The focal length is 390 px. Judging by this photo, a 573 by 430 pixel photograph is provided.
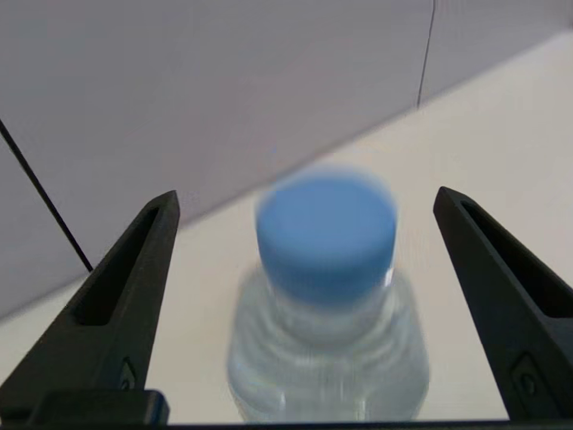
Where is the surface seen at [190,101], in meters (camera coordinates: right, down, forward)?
(-0.073, -0.086, 0.290)

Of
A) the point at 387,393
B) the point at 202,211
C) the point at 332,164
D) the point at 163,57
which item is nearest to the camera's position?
the point at 387,393

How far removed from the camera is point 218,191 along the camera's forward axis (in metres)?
0.355

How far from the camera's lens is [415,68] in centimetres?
44.1

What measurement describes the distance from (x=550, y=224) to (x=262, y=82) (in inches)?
10.63

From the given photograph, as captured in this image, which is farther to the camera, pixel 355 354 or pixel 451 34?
pixel 451 34

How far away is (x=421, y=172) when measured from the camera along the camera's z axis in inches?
15.48

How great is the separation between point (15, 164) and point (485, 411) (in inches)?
12.54

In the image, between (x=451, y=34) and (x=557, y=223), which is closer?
(x=557, y=223)

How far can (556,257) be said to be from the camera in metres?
0.297

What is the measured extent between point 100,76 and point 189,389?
205 mm

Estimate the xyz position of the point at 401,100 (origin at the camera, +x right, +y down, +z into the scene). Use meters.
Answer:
(0.135, -0.135, 0.457)

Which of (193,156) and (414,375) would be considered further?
(193,156)

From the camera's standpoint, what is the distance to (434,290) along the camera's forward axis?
0.283m

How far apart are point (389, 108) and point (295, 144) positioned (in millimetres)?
140

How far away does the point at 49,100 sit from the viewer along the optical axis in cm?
23.2

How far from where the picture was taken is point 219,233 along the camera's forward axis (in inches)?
13.61

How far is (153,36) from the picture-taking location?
25.0 cm

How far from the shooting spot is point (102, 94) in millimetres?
248

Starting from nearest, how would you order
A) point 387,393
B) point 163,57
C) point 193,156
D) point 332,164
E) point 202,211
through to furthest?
point 387,393 → point 163,57 → point 193,156 → point 202,211 → point 332,164

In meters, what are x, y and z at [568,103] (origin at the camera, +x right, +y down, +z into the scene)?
(0.348, -0.138, 0.477)

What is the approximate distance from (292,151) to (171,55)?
0.158 meters

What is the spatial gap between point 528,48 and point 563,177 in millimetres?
332
